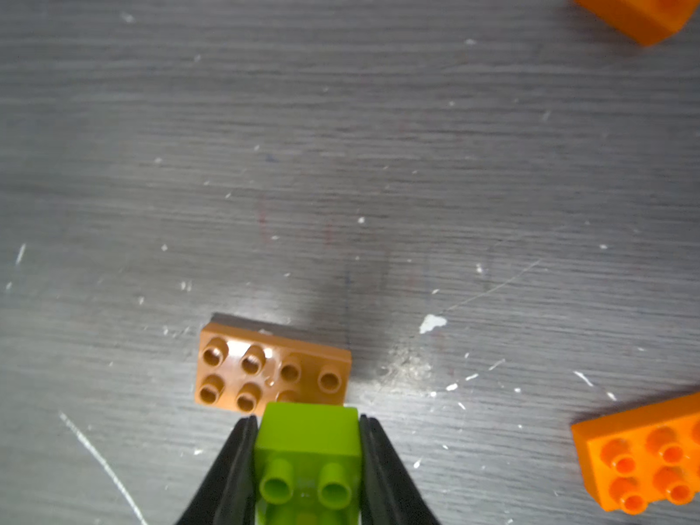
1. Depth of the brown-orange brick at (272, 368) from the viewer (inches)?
4 in
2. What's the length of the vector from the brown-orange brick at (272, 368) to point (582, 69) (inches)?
6 in
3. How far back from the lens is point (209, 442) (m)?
0.13 m
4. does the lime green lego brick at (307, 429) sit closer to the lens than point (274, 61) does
Yes
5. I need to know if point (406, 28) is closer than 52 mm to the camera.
No
